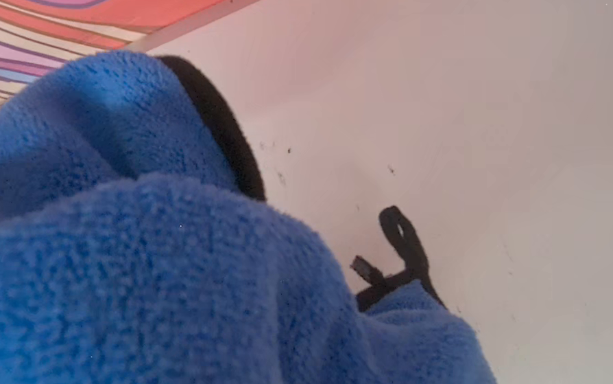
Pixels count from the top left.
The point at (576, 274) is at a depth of 28.5 cm.
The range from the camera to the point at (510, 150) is 31.7 cm.
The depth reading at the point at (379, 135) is 33.7 cm.
